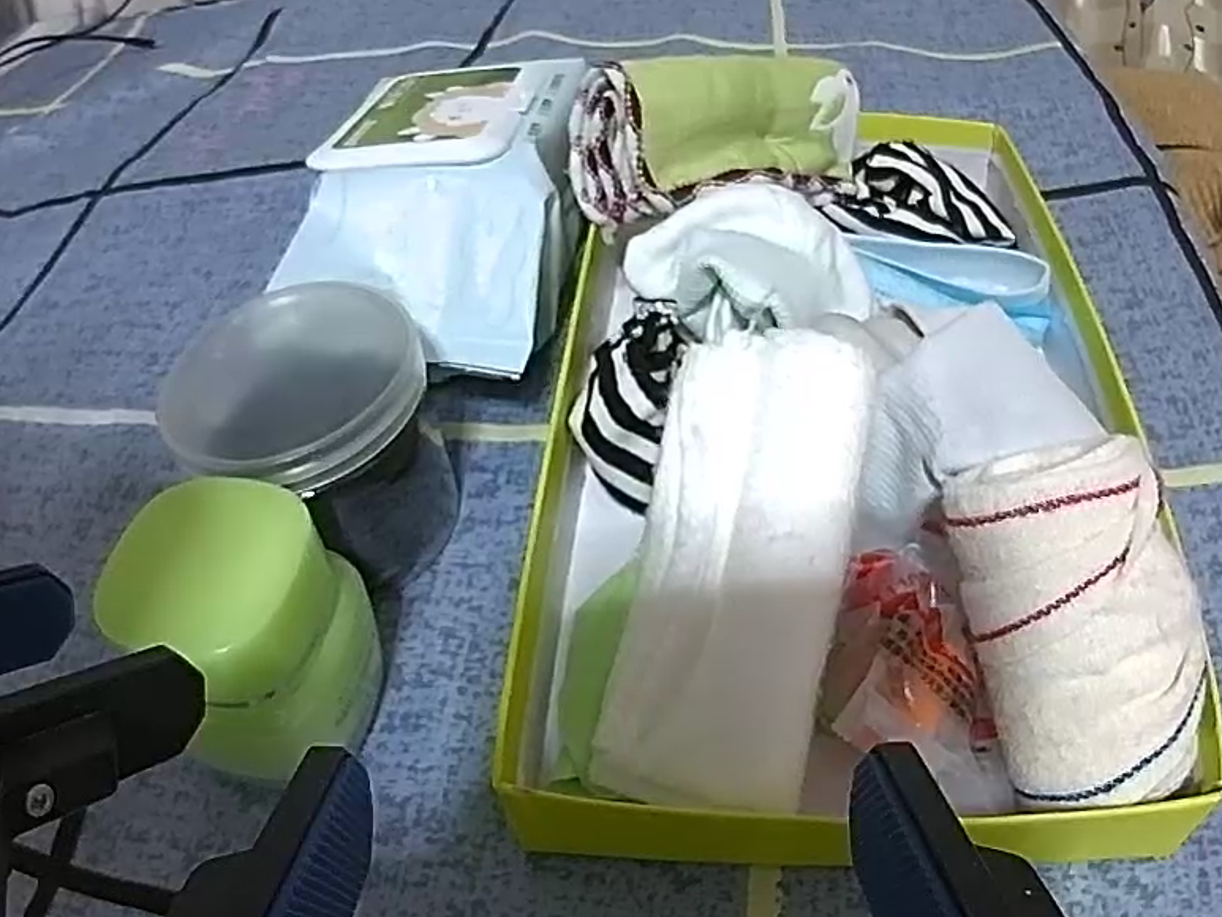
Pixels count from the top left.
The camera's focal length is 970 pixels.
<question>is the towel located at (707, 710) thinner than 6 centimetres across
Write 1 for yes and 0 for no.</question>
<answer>1</answer>
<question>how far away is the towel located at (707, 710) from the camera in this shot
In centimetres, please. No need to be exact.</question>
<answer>19 centimetres.</answer>
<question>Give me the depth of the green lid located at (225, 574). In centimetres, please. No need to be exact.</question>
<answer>19 centimetres.</answer>
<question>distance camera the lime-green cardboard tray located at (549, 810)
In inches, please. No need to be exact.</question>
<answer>7 inches.</answer>
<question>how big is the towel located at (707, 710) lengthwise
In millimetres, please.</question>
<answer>101 millimetres.</answer>
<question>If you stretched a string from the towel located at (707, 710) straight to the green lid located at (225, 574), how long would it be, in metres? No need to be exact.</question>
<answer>0.10 metres.</answer>
